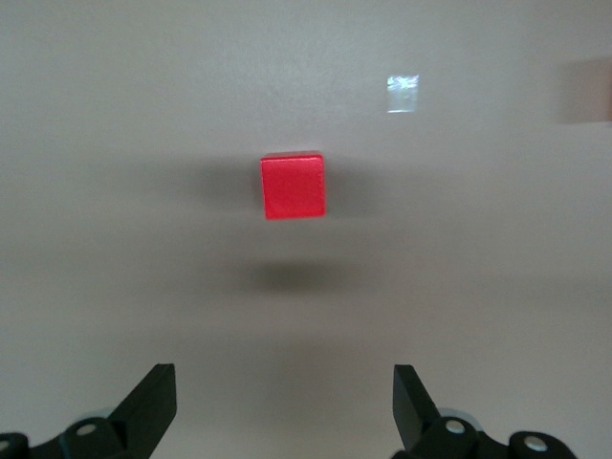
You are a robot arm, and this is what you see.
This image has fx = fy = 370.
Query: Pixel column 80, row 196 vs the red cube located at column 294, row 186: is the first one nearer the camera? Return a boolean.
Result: false
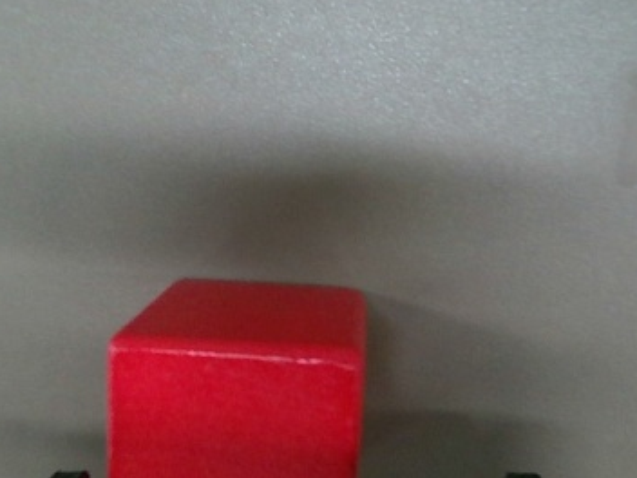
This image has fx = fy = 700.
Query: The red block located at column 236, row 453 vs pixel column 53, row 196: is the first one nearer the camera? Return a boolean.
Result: true
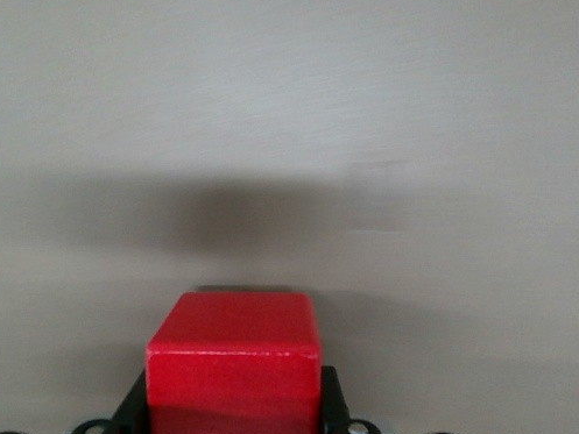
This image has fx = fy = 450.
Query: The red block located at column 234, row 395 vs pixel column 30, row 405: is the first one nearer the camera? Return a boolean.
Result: true
